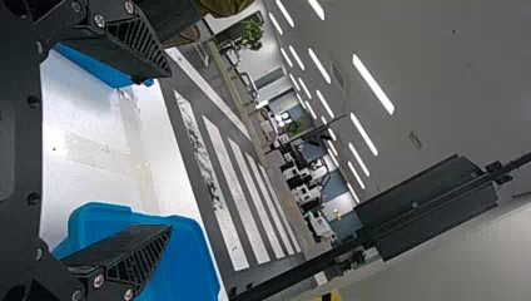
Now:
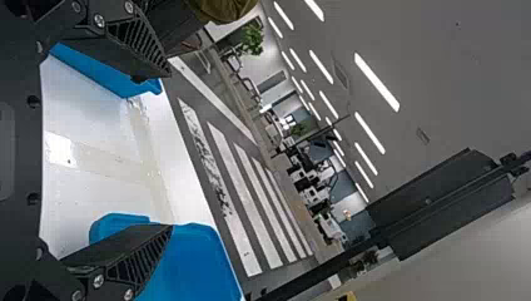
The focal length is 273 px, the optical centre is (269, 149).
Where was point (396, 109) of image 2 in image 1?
[391, 112]
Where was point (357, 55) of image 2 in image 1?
[355, 56]
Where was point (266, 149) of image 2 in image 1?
[260, 145]
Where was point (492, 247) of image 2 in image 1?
[474, 252]
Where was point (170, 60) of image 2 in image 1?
[168, 51]
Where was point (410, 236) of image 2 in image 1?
[395, 238]
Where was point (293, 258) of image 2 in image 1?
[281, 255]
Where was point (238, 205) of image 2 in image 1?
[229, 199]
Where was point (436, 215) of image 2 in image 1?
[421, 218]
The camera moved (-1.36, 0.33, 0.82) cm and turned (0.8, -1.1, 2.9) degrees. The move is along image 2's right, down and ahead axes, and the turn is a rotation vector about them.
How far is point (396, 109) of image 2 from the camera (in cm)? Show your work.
Match in image 1: (391, 112)
Lens distortion: small
With the camera's turn undone = (391, 112) rotated by (-0.8, 1.1, -2.9) degrees = (395, 109)
Shift in x = 395 - 396 = -1 px, too small to triangulate
Estimated depth ≈ 450.4 cm
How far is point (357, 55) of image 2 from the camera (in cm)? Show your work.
Match in image 1: (355, 56)
Lens distortion: small
With the camera's turn undone = (355, 56) rotated by (-0.8, 1.1, -2.9) degrees = (356, 55)
Shift in x = 356 - 357 = -1 px, too small to triangulate
Estimated depth ≈ 469.4 cm
